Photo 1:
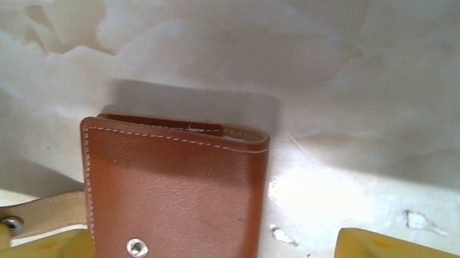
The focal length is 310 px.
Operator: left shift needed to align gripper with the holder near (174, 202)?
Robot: yes
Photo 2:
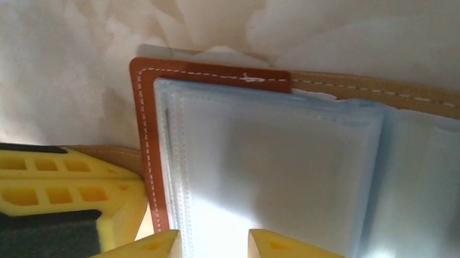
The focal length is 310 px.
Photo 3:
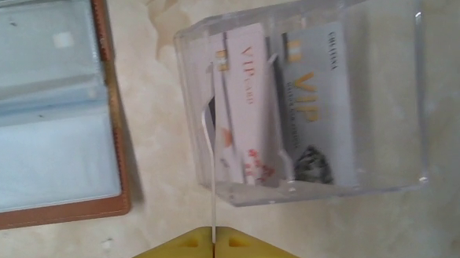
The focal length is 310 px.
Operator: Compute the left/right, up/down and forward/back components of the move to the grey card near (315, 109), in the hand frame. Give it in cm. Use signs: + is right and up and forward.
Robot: [5.3, 1.0, 8.1]
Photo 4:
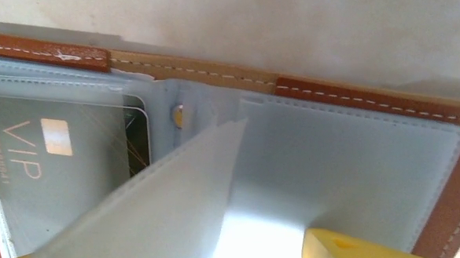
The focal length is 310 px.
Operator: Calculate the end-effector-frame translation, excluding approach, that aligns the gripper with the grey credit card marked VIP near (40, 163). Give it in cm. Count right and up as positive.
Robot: [-5.5, 2.0]
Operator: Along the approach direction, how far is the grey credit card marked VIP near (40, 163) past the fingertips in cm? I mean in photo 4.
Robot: 1.4
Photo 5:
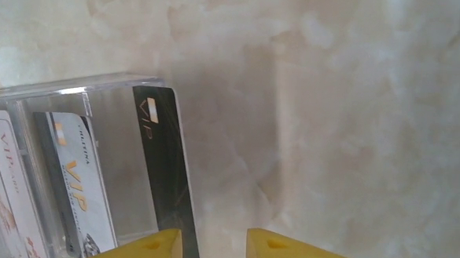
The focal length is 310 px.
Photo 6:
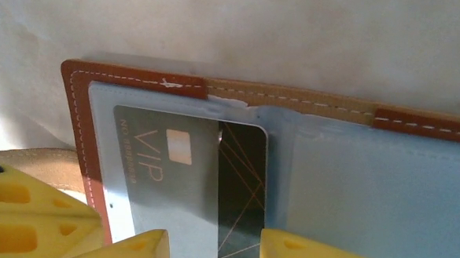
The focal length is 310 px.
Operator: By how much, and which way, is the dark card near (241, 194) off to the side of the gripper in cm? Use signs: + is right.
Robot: 0.8
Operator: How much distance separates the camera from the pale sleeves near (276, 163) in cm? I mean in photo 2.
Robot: 8.7
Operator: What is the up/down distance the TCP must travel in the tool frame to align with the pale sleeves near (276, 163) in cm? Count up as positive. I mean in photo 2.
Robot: 2.6
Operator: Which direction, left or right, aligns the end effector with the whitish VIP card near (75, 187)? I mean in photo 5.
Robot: left
